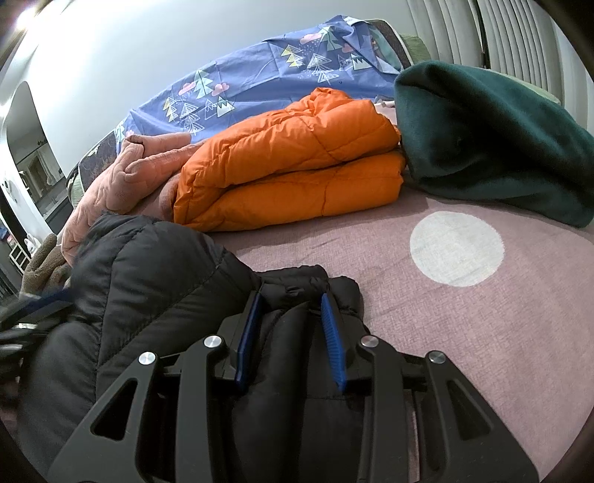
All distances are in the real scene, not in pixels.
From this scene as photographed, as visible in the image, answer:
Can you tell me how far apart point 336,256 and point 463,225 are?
0.310 feet

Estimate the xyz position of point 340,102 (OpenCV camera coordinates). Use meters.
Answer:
(0.042, -0.127, 0.177)

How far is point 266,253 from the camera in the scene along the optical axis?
0.572ft

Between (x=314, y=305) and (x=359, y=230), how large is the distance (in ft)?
0.244

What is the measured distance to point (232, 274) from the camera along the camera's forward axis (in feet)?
0.389

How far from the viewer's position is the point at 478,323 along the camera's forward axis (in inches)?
3.22

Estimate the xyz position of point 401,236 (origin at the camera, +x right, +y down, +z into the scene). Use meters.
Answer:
(0.073, -0.004, 0.144)

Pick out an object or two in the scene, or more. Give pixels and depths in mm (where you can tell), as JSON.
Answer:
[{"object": "blue patterned sheet", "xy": [260, 86], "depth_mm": 750}, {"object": "folded orange puffer jacket", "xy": [290, 164], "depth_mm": 173}, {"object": "dark green fleece", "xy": [494, 138]}, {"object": "pink quilted garment", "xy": [123, 178], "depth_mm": 178}]

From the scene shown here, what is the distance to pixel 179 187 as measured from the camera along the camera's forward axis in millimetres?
189

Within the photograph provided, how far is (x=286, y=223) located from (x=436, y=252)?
12.0 cm

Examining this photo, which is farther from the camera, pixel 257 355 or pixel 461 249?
pixel 461 249

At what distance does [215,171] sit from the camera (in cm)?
17.2

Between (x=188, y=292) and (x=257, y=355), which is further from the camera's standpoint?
(x=188, y=292)

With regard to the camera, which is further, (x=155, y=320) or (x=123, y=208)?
(x=123, y=208)

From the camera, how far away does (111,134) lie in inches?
34.48

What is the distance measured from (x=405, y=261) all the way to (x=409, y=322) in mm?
41

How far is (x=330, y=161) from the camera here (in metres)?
0.175

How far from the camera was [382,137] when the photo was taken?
159mm
